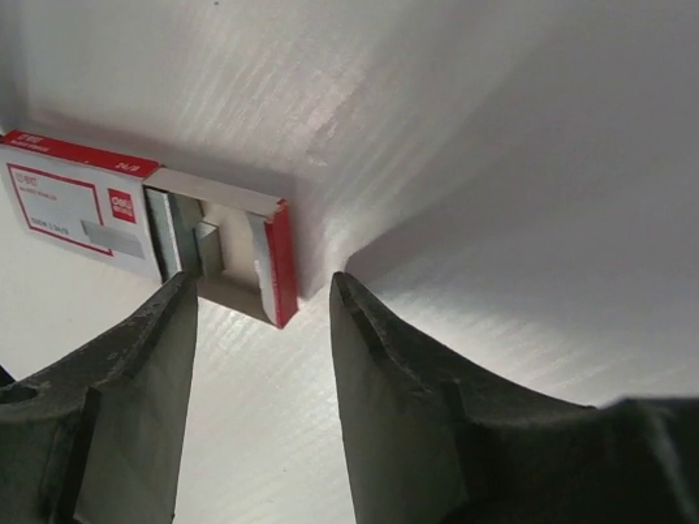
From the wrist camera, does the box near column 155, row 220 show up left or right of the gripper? left
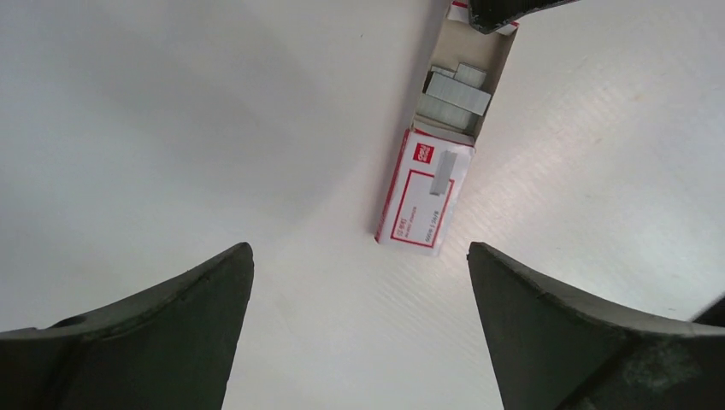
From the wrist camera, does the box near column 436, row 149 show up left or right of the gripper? right
